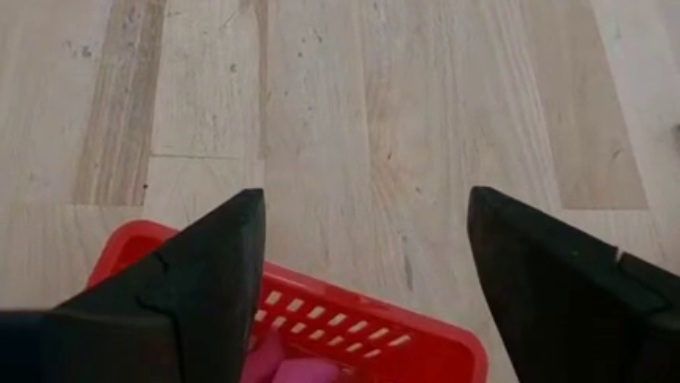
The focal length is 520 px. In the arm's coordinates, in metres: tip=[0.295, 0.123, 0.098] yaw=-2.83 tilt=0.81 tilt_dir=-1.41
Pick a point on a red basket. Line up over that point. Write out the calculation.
Red basket: at (282, 306)
Where the gripper would land: (301, 276)
Error right in the picture: about -0.011 m
Error up in the picture: about -0.014 m
Picture right, in the arm's axes = (cos(yaw), sin(yaw)) = (cos(-2.83), sin(-2.83)) = (-0.952, -0.307)
Picture up, in the arm's axes = (-sin(yaw), cos(yaw)) = (0.307, -0.952)
Move = error right * picture right + error up * picture up = -0.011 * (-0.952, -0.307) + (-0.014) * (0.307, -0.952) = (0.006, 0.017) m
Goal = tip + move = (0.295, 0.123) + (0.006, 0.017) = (0.301, 0.140) m
Distance to move = sqrt(0.006^2 + 0.017^2) = 0.018 m
Already lined up (within 0.02 m)? 0.018 < 0.02, so yes
